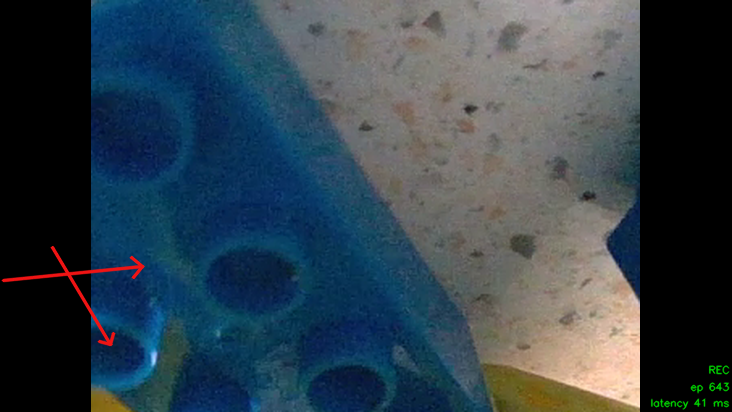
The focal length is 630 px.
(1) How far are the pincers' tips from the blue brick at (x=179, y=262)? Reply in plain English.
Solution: It measures 49 millimeters.
